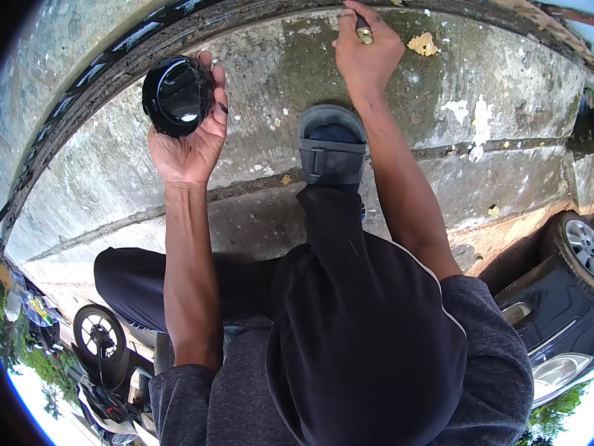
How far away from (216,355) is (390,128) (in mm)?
373

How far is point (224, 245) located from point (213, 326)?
34.5 cm

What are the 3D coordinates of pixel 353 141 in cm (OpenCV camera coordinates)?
(9.1, -13.4, 35.1)

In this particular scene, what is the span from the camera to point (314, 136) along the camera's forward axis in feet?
1.139

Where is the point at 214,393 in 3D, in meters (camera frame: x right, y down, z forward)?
(-0.095, 0.183, 0.185)

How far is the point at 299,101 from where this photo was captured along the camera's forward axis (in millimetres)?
332

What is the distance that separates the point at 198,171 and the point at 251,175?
200mm

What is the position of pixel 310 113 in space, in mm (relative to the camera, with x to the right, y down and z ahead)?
(17, -166, 318)

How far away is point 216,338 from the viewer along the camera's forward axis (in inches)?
10.91

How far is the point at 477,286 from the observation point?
0.202 meters

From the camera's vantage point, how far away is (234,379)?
0.202 m

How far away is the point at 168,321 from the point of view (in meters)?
0.250

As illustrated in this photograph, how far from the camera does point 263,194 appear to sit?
477 millimetres

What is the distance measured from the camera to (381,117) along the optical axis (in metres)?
0.229

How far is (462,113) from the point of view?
0.325m

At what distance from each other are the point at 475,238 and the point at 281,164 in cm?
72.1
